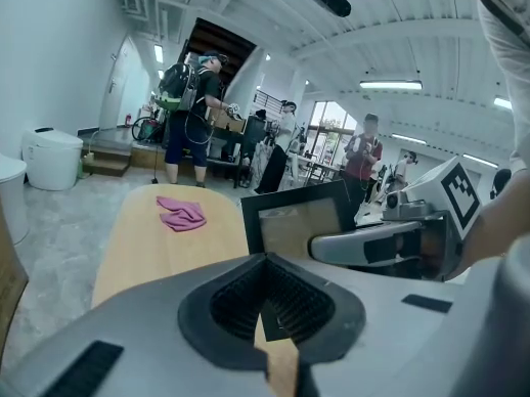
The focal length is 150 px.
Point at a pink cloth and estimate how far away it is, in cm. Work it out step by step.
Pixel: (180, 216)
Opposite edges: (163, 212), (206, 221)
Apparent span = √((206 − 163)² + (221 − 212)²) = 44 px
Physical span ≈ 15.2 cm
Depth = focal length × physical span ÷ apparent span = 150 × 15.2 ÷ 44 = 51.8 cm
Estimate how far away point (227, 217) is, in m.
0.617
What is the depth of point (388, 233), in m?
0.101
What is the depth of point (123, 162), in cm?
161.0
